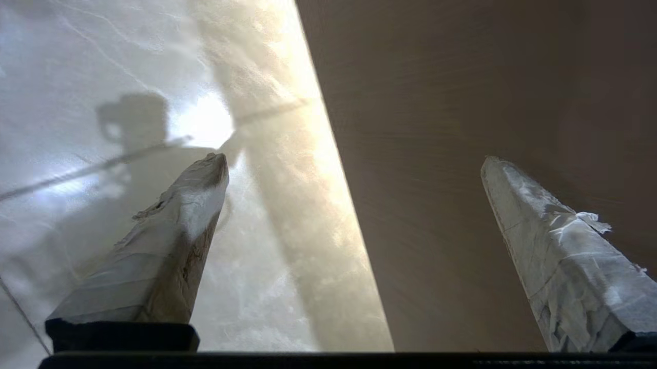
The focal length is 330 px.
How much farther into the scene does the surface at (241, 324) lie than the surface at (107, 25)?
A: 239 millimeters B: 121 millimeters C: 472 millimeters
B
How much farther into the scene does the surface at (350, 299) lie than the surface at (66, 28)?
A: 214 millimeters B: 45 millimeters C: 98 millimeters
A
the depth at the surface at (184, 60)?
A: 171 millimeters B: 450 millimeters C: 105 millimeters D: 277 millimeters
B
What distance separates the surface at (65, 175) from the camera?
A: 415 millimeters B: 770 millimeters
A
